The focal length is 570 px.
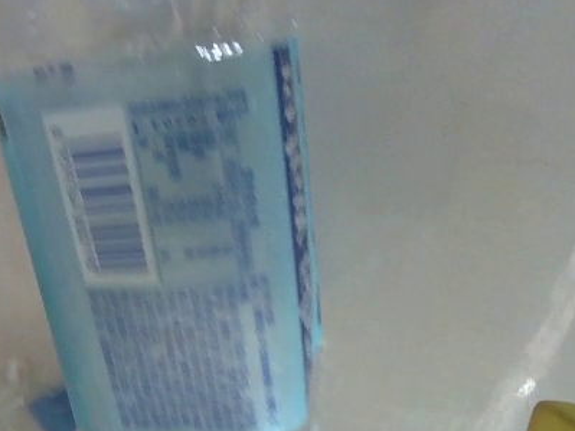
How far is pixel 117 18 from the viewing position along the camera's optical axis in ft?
0.464

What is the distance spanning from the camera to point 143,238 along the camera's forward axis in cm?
9.7

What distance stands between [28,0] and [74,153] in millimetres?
76

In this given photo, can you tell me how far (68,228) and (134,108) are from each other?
0.085ft

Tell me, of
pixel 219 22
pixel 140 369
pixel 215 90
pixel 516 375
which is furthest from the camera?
pixel 516 375

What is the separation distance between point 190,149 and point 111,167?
0.046 ft

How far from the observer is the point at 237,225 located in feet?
0.318

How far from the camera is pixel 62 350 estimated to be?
111 mm

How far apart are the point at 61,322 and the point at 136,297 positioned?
19mm

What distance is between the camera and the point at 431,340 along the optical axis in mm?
161

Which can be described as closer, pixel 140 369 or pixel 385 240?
pixel 140 369

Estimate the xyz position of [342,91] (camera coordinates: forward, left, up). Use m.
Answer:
(0.141, -0.013, 0.030)

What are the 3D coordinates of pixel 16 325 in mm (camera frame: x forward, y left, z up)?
(180, 90, -36)

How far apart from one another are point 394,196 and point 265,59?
0.067 meters

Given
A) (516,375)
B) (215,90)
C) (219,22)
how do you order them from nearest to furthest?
1. (215,90)
2. (219,22)
3. (516,375)

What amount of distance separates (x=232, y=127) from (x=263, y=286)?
1.16 inches

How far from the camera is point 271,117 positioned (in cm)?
9.5

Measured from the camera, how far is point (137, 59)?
8.7cm

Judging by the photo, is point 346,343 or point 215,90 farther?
point 346,343

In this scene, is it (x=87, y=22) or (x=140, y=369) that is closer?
(x=140, y=369)

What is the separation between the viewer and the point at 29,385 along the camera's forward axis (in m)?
0.188

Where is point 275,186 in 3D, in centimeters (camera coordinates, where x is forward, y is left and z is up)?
(9.8, 0.2, 0.5)

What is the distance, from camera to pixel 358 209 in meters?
0.151
